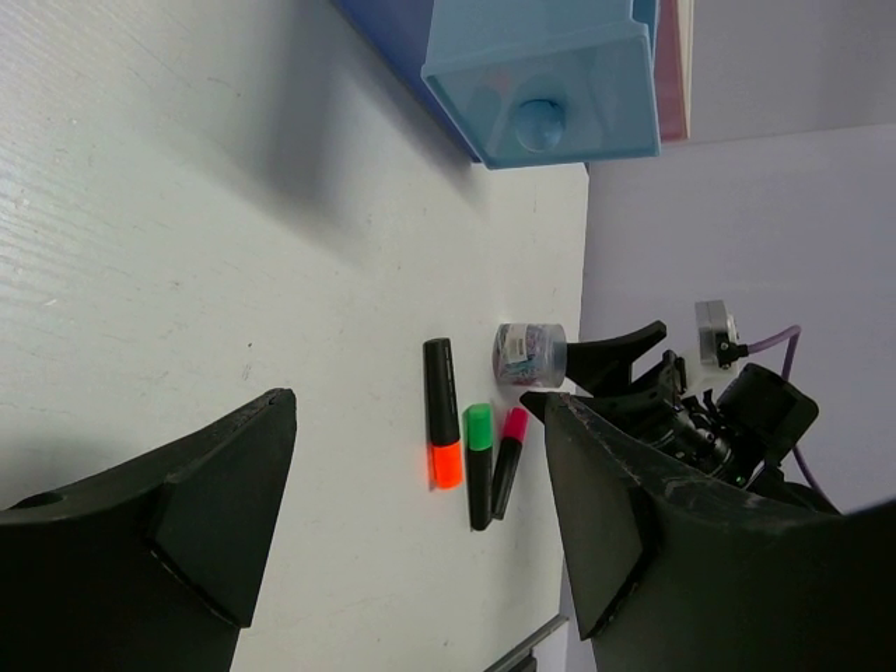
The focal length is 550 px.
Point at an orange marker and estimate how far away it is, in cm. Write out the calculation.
Location: (443, 426)
Edges: (434, 339), (449, 488)
Size in the image = √((449 − 434)² + (488 − 339)²) = 150 px
Real size ≈ 10.7 cm
Depth = focal length × real size / size in the image = 550 × 10.7 / 150 = 39.2 cm
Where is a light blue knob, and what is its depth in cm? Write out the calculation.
Location: (539, 119)
Edges: (539, 100), (539, 151)
Size in the image = 151 − 100 = 51 px
Real size ≈ 1.8 cm
Depth = focal length × real size / size in the image = 550 × 1.8 / 51 = 19.4 cm
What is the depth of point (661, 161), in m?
0.90
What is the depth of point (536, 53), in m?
0.18
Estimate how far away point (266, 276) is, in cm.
24.1
